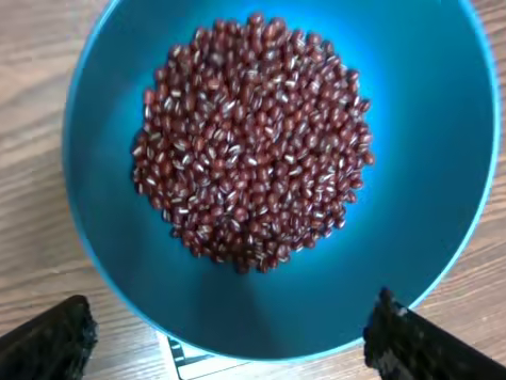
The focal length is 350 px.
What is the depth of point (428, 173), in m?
0.175
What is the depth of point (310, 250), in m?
0.214
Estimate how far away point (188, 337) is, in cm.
15.7
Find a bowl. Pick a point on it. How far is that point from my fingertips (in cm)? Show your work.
Where the fingertips would meet: pixel (233, 315), depth ≈ 9.5 cm
Bowl: pixel (282, 315), depth ≈ 18.4 cm
Ahead = object depth - fingertip depth = 18.4 - 9.5 = 8.9 cm
Right of the fingertips ≈ 2.5 cm
Down from the fingertips ≈ 3.1 cm
Distance = √(ahead² + right² + down²) = √(8.9² + 2.5² + 3.1²) = 9.8 cm
